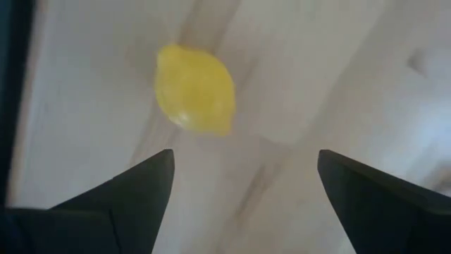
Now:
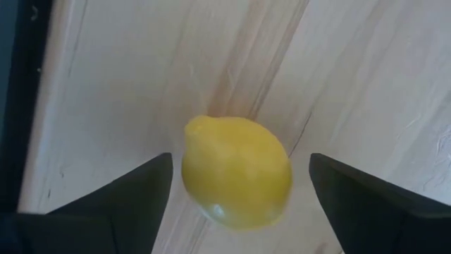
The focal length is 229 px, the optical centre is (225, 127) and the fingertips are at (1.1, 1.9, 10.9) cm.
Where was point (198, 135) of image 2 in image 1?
[168, 63]
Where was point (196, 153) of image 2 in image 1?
[167, 75]
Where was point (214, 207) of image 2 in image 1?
[179, 116]
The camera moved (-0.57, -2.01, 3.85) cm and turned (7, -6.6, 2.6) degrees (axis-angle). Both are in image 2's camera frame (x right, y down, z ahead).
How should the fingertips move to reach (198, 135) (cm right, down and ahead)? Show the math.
Same point in image 1: (168, 63)
Lens distortion: small
With the camera's turn undone = (168, 63) rotated by (-7, 6.6, -2.6) degrees = (194, 95)
Disparity in y = 95 - 135 = -40 px
Pixels from centre = 95 - 127 = -32 px
Depth = (focal length * move down - pixels from centre * move ahead) / disparity = (229 * (-2.01) - (-32) * 3.85) / (-40) = (-460.29 - (-123.2)) / (-40) = -337.09 / (-40) = 8.4 cm
Right of the camera = (x - centre x) * depth / focal length = (198 - 225) * 8.4 / 229 = -1.0 cm
Down from the camera = (y - centre y) * depth / focal length = (135 - 127) * 8.4 / 229 = 0.3 cm
From the fingertips = (right, down, depth) - fingertips = (-1.0, 0.3, 8.4) - (1.1, 1.9, 10.9) = (-2.1, -1.6, -2.5) cm
Would closing now pinch that exact spot? no
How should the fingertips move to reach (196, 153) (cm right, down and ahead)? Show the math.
Same point in image 1: (167, 75)
Lens distortion: small
With the camera's turn undone = (167, 75) rotated by (-7, 6.6, -2.6) degrees = (194, 107)
Disparity in y = 107 - 153 = -46 px
Pixels from centre = 107 - 127 = -20 px
Depth = (focal length * move down - pixels from centre * move ahead) / disparity = (229 * (-2.01) - (-20) * 3.85) / (-46) = (-460.29 - (-77)) / (-46) = -383.29 / (-46) = 8.3 cm
Right of the camera = (x - centre x) * depth / focal length = (196 - 225) * 8.3 / 229 = -1.1 cm
Down from the camera = (y - centre y) * depth / focal length = (153 - 127) * 8.3 / 229 = 0.9 cm
From the fingertips = (right, down, depth) - fingertips = (-1.1, 0.9, 8.3) - (1.1, 1.9, 10.9) = (-2.2, -1.0, -2.6) cm
Would closing now pinch that exact spot? maybe
